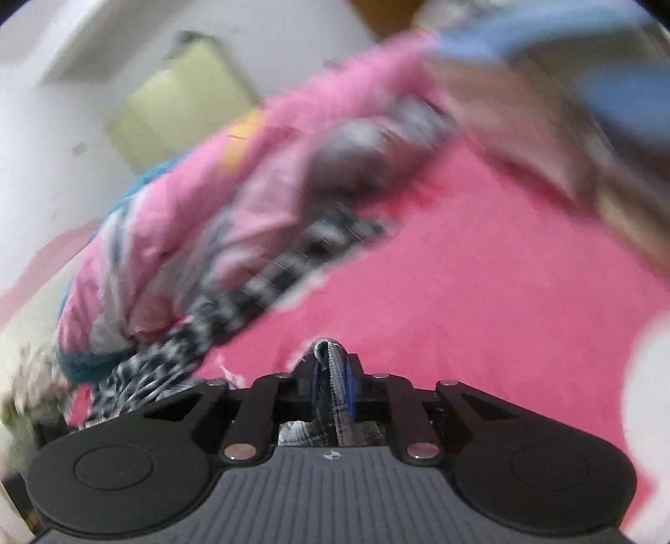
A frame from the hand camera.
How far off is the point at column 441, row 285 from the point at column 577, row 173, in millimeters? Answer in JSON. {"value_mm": 171}
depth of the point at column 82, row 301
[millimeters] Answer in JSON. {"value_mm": 523}
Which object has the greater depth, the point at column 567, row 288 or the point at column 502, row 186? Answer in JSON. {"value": "point at column 502, row 186"}
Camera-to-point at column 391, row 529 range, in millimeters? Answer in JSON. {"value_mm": 37}
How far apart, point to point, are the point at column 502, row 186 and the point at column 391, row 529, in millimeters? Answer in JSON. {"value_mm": 406}
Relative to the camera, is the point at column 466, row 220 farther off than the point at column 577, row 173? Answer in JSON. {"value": true}
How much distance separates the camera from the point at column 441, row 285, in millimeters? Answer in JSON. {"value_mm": 273}
